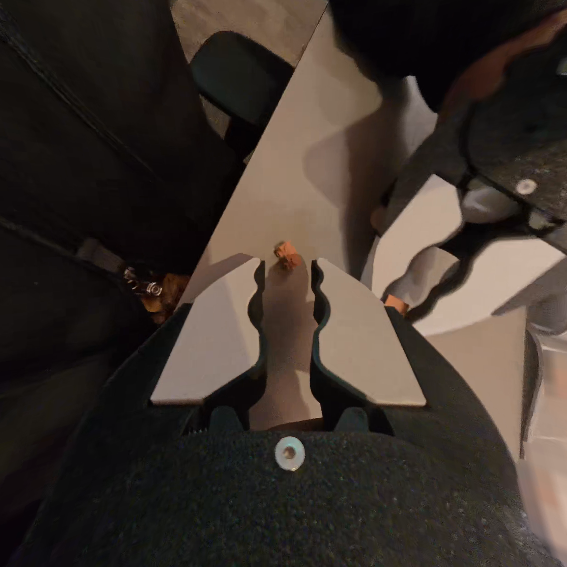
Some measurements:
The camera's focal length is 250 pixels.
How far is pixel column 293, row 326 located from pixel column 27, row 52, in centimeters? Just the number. 15.1
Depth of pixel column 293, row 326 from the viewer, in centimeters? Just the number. 16.3
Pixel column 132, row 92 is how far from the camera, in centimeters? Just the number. 10.8
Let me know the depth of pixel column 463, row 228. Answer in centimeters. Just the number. 15.4
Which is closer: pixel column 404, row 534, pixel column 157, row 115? pixel column 404, row 534
